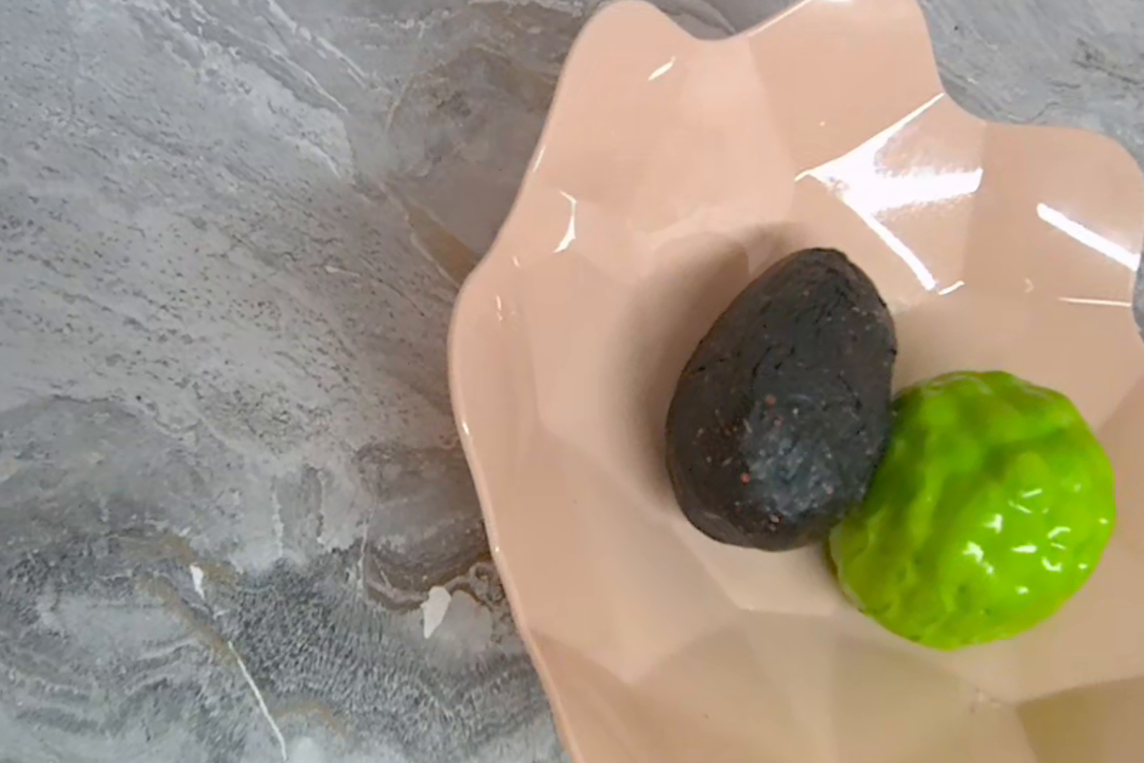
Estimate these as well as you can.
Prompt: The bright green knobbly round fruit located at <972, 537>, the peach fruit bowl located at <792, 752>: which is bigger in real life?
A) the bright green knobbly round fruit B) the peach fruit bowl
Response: B

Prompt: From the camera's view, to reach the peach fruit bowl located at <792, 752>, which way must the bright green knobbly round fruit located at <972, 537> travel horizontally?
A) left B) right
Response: A

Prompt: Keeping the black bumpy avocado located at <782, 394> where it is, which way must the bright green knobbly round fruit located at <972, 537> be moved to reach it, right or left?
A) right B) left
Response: B

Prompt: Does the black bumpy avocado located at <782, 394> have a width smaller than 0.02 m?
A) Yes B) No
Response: B

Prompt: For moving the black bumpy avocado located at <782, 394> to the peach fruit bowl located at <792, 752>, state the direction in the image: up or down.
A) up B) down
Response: B

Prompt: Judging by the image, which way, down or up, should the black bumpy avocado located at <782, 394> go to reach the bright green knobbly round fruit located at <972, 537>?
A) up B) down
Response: B

